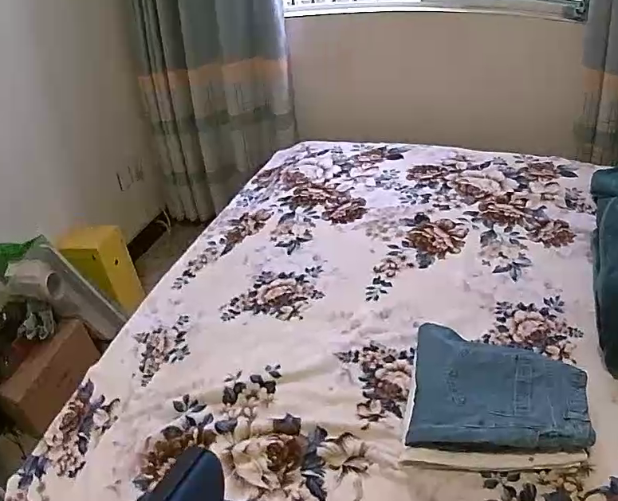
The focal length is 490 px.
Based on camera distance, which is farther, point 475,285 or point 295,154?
point 295,154

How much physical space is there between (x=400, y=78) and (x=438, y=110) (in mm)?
206

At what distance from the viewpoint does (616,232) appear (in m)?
0.95

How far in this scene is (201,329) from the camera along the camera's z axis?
1.09 m

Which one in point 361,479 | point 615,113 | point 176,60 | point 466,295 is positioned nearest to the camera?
point 361,479

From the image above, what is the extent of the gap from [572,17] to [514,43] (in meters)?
0.25

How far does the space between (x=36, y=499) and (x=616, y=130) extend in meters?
2.08

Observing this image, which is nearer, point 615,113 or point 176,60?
point 615,113

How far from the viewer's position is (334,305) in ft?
3.56

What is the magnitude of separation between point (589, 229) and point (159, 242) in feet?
6.60

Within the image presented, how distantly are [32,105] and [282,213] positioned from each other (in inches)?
47.09

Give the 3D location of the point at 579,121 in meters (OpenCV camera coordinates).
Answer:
(0.995, -0.523, 1.591)

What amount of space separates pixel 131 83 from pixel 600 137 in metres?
2.08

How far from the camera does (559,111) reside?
1663 millimetres

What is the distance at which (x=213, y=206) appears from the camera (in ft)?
7.96

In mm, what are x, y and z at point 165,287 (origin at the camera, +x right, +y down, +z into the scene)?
(-398, 92, 1293)

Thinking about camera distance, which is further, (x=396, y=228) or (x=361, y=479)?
(x=396, y=228)

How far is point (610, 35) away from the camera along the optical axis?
1.33 metres

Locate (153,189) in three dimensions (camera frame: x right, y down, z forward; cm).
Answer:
(-82.9, -32.6, 246.3)

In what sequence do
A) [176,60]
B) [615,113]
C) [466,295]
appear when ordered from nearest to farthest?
[466,295] < [615,113] < [176,60]

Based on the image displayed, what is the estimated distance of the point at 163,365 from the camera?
1018mm

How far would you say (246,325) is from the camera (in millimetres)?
1071

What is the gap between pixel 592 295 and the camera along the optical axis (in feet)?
3.19
